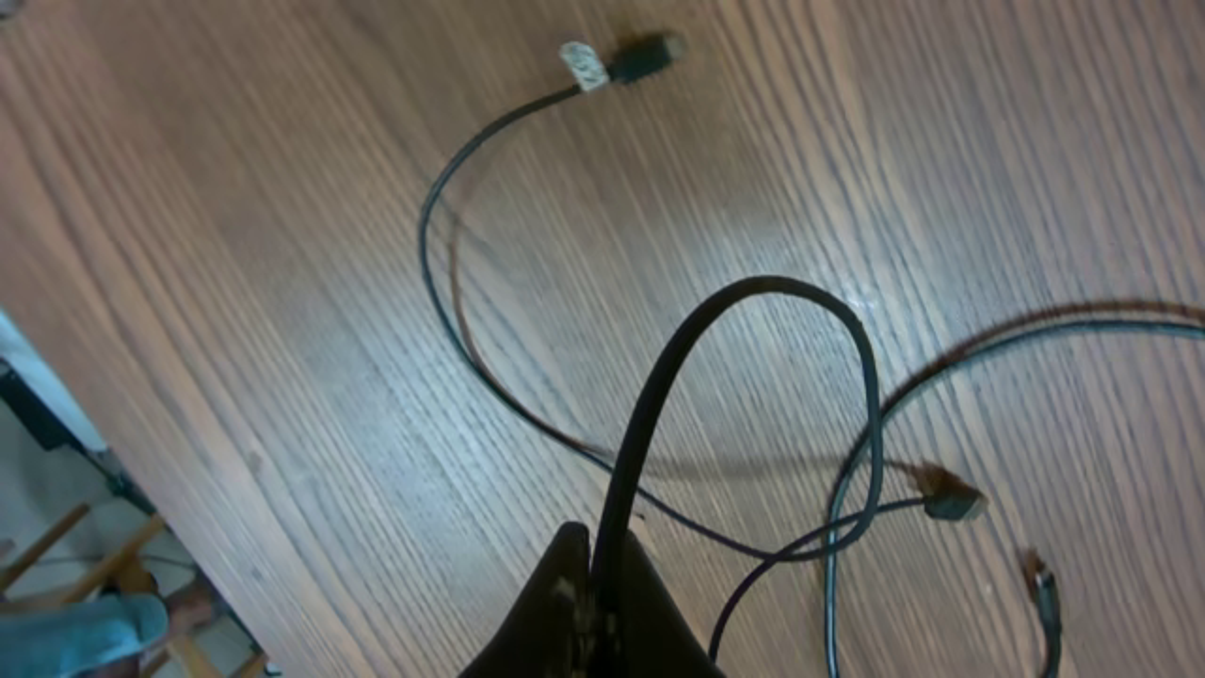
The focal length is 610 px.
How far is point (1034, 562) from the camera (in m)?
0.281
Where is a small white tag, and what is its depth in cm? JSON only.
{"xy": [578, 57], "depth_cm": 23.8}
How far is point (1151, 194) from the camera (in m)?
0.228
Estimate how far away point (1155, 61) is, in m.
0.215
